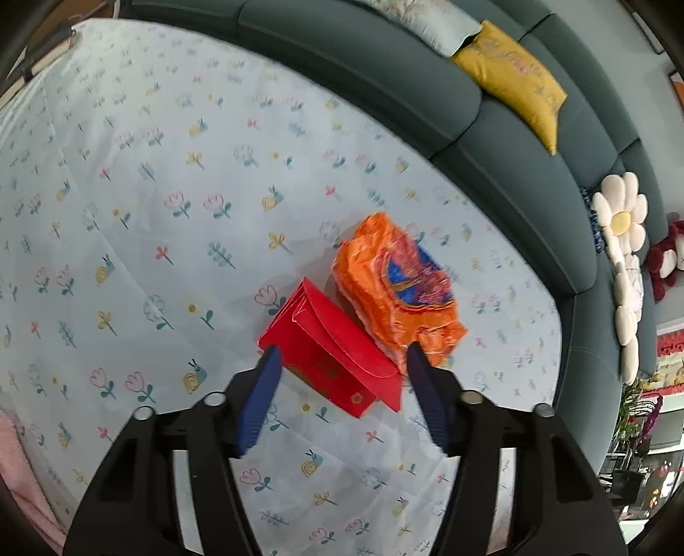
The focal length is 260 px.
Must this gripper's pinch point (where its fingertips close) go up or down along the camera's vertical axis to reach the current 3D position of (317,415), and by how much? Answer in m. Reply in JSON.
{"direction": "down", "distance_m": 0.056}

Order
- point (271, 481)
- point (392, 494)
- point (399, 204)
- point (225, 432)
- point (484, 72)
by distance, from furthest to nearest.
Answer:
point (484, 72), point (399, 204), point (392, 494), point (271, 481), point (225, 432)

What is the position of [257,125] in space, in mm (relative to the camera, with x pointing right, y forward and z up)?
(-74, 193, 133)

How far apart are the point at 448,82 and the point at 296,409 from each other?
27.53 inches

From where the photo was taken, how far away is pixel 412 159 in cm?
25.1

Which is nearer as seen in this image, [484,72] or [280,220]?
[280,220]

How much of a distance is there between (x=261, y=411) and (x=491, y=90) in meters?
0.870

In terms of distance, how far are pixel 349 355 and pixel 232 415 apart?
81 millimetres

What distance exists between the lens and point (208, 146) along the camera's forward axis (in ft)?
0.565

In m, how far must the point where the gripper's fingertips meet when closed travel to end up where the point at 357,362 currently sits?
0.018

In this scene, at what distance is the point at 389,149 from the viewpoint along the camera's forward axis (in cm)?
24.2

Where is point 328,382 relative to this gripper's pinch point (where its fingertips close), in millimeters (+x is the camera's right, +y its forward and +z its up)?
(-9, 30, -32)

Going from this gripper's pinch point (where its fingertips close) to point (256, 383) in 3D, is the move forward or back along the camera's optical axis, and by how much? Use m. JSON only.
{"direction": "back", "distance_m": 0.049}

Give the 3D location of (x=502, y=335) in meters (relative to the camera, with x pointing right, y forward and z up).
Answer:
(0.171, 0.240, -0.062)

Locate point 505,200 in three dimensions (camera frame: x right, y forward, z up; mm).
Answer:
(421, 569, 200)

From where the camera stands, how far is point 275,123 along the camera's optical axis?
0.200 meters

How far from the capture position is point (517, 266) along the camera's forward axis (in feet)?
0.922

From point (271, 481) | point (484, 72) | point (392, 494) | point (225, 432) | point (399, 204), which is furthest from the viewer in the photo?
point (484, 72)

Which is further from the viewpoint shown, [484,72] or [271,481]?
[484,72]

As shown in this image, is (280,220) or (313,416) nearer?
(313,416)

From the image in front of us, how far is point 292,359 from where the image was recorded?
155mm

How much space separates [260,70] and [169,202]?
7.23 inches

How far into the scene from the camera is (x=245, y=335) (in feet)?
0.505

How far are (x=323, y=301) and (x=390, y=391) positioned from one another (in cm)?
7.0

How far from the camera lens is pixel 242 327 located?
0.155 metres

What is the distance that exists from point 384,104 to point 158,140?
1.756 ft

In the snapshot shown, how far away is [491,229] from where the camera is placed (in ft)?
0.902
